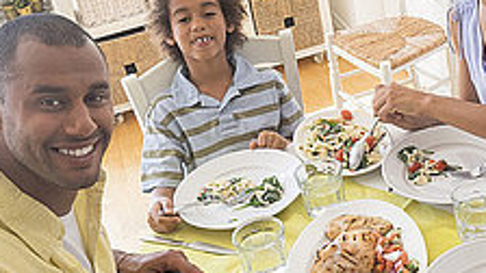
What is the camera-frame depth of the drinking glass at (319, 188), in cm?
164.4
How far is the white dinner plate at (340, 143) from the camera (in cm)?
183.3
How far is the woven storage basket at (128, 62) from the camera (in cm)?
391.8
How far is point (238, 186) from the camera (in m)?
1.785
